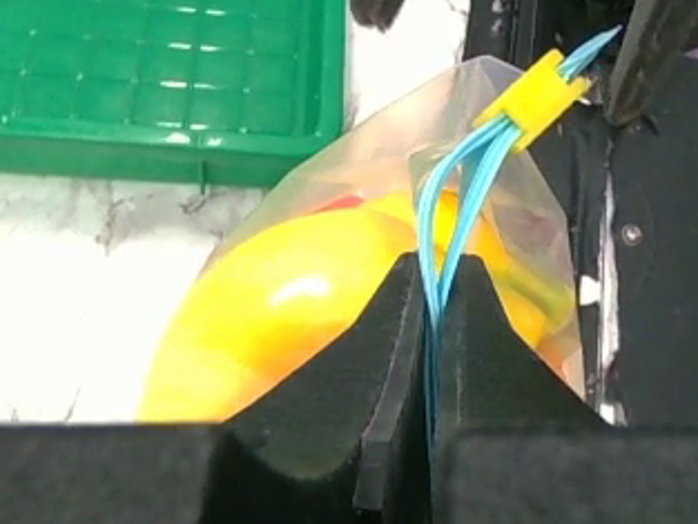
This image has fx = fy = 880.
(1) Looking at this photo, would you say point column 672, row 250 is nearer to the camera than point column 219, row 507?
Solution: no
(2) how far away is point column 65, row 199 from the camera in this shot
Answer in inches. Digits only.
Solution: 17.6
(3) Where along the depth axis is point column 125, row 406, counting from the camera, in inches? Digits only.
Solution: 16.2
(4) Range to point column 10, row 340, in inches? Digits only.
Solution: 16.5
